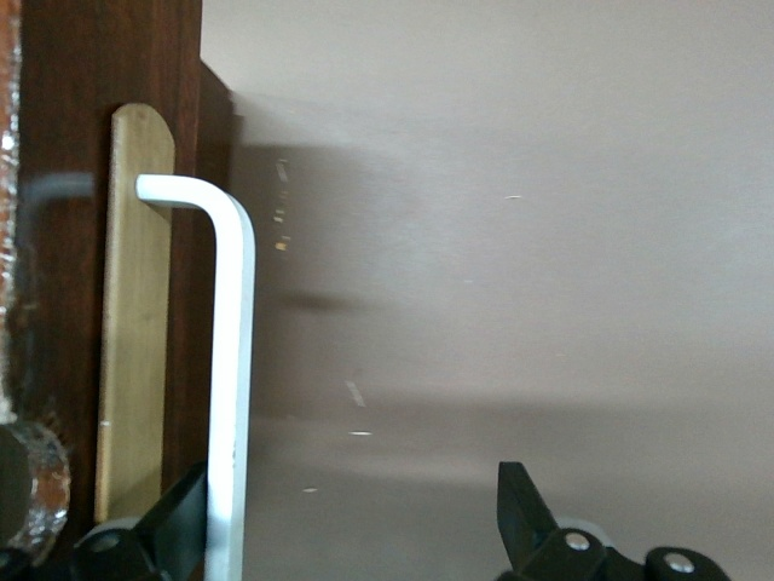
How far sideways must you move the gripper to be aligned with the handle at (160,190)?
2.3in to the left, more or less.
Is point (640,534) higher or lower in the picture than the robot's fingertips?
In the picture, point (640,534) appears lower than the robot's fingertips.
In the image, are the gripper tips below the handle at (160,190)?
Yes.
